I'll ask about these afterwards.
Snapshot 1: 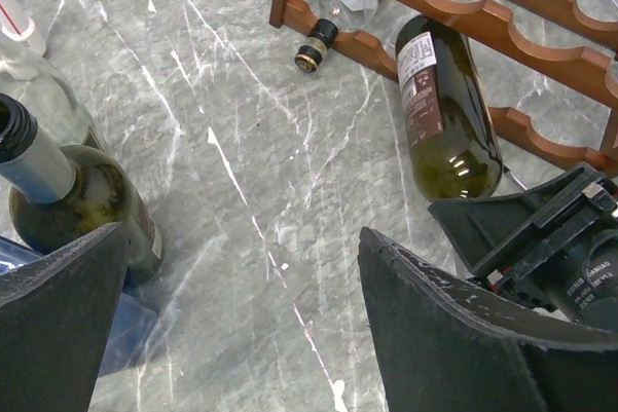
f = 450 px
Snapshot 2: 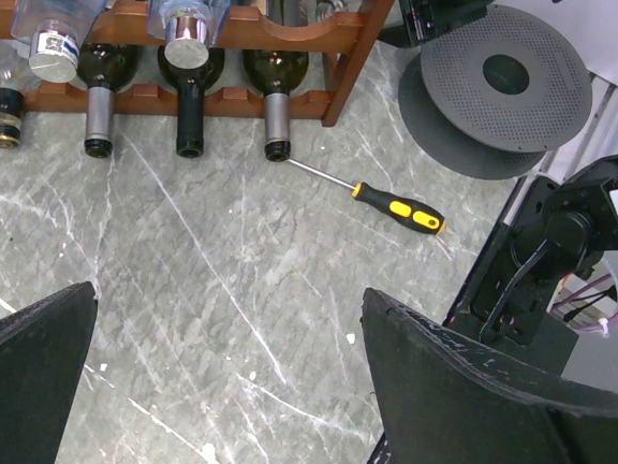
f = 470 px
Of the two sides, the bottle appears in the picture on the left.
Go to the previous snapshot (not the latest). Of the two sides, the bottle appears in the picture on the right.
